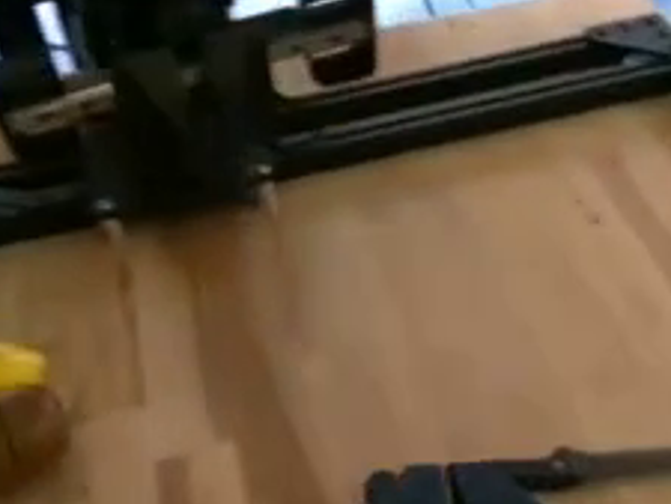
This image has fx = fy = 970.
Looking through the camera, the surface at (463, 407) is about 51 cm away.
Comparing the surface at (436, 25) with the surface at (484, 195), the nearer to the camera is the surface at (484, 195).
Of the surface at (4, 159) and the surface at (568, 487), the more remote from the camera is the surface at (4, 159).
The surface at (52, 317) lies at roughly 61 cm from the camera.
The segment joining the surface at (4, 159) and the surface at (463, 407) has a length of 43 cm.
